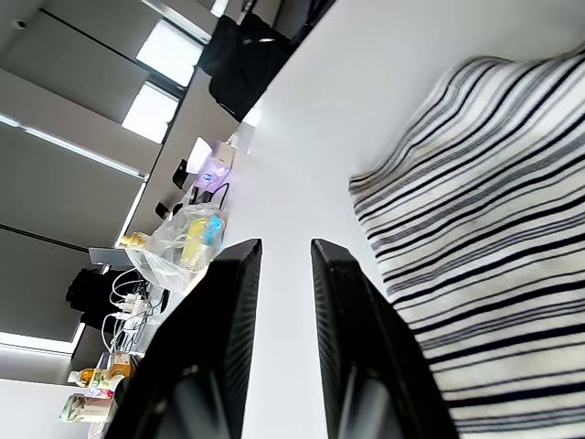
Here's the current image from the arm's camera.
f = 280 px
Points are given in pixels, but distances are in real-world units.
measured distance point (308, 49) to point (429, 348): 63.3 centimeters
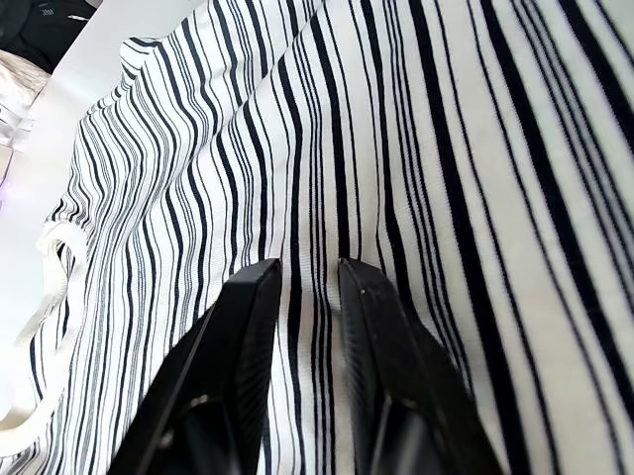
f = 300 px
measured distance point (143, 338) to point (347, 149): 13.7 centimeters
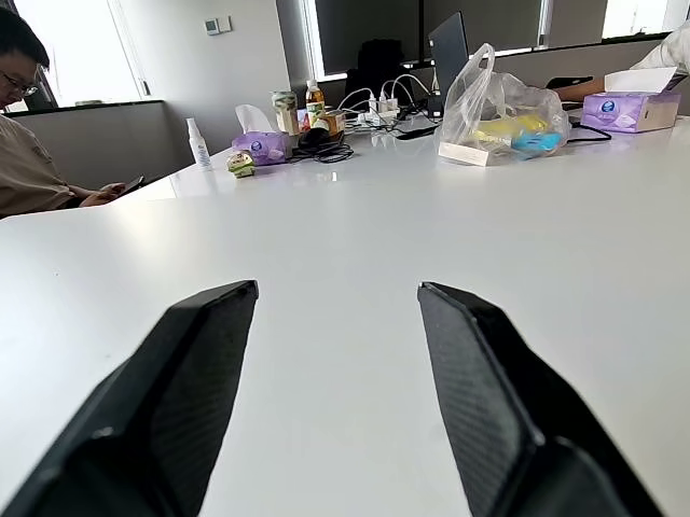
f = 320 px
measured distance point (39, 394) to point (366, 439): 19.6 centimeters
